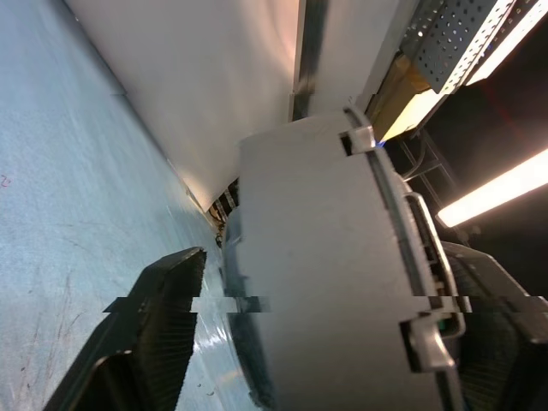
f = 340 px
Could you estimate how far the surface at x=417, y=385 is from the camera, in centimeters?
Roughly 6.5 centimeters from the viewpoint.
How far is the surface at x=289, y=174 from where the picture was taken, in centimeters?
Depth: 8.3 centimeters.
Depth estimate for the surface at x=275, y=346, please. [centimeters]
6.9 centimeters.
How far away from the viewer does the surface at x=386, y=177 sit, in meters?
Maybe 0.076 meters.
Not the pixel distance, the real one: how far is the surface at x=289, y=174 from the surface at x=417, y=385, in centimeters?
approx 5.2 centimeters
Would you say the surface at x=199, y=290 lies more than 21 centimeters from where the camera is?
No
